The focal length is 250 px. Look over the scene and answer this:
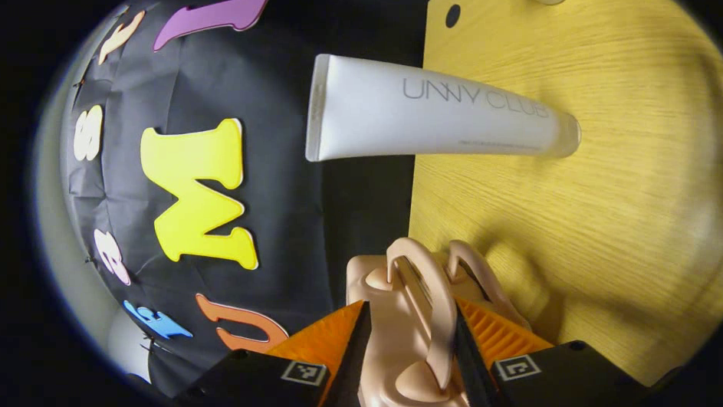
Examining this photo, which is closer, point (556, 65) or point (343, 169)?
point (556, 65)

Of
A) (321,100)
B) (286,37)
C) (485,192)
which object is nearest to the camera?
(321,100)

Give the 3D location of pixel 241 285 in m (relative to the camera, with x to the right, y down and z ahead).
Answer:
(-0.285, 0.208, 0.481)

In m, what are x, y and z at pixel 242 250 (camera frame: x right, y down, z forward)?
(-0.246, 0.106, 0.447)

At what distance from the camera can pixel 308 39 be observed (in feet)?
1.038

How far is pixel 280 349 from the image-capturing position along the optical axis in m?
0.080

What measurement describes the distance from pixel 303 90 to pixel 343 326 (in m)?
0.374

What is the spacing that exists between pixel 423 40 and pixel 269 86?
276 millimetres

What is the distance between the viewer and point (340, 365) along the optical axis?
0.233 ft

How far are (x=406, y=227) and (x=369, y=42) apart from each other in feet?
1.230

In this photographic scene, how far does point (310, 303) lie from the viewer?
489 millimetres

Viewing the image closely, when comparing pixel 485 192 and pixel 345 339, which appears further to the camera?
pixel 485 192

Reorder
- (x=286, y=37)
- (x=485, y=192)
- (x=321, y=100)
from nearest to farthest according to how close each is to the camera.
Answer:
(x=321, y=100), (x=485, y=192), (x=286, y=37)

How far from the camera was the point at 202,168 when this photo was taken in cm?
39.2

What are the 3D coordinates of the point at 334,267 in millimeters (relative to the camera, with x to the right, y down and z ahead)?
(-55, 140, 454)

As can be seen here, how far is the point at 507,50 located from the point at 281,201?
0.402 metres

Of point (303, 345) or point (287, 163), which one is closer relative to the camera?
point (303, 345)

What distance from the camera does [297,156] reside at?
1.259ft

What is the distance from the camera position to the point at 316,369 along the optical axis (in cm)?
6.2

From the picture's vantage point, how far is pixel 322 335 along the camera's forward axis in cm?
9.3

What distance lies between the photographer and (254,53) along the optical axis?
0.321m

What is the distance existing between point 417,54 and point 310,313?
2.050 feet

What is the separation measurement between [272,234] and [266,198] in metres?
0.076
